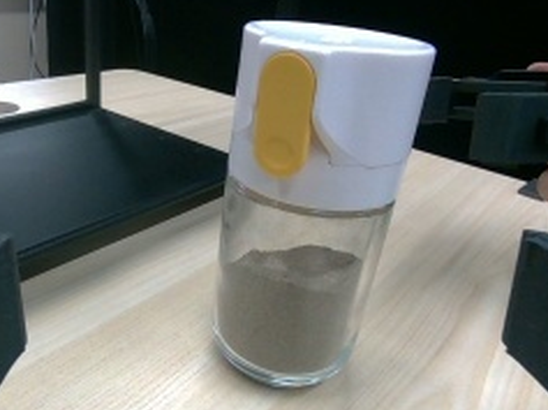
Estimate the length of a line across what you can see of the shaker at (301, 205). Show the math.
Physical span ≈ 5.7 cm
Opposite edges: (224, 195), (389, 217)
Apparent span = √((389 - 224)² + (217 - 195)²) = 166 px
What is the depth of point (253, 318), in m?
0.19
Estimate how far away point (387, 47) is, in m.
0.14
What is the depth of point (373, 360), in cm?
22.1
